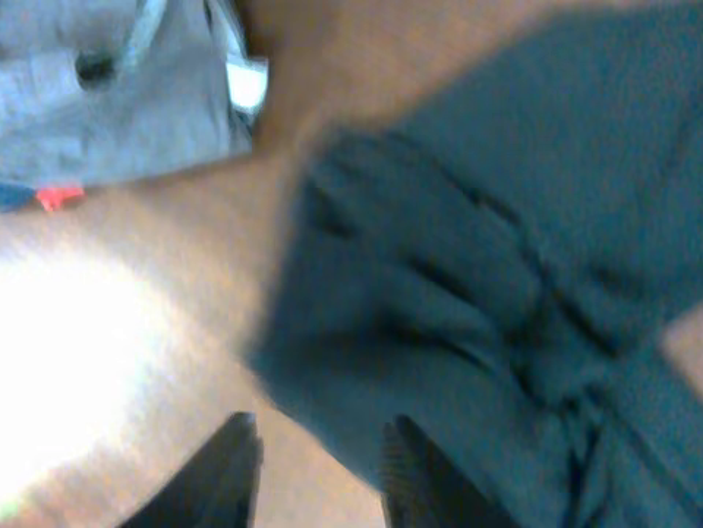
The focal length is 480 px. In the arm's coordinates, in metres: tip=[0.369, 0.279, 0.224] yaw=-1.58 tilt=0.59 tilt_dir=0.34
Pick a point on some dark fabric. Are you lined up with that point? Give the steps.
Dark fabric: at (522, 226)
Going straight down, the gripper lands at: (395, 356)
Error right in the picture: about 0.082 m
Error up in the picture: about 0.085 m
Picture right, in the arm's axes = (cos(yaw), sin(yaw)) = (cos(-1.58), sin(-1.58)) = (-0.009, -1.000)
Picture up, in the arm's axes = (-sin(yaw), cos(yaw)) = (1.000, -0.009)
Move = error right * picture right + error up * picture up = 0.082 * (-0.009, -1.000) + 0.085 * (1.000, -0.009) = (0.084, -0.083) m
New position = tip + move = (0.369, 0.279) + (0.084, -0.083) = (0.453, 0.196) m
Length of the move = sqrt(0.084^2 + (-0.083)^2) = 0.118 m
Lined up (within 0.02 m)? 0.118 >= 0.02, so no
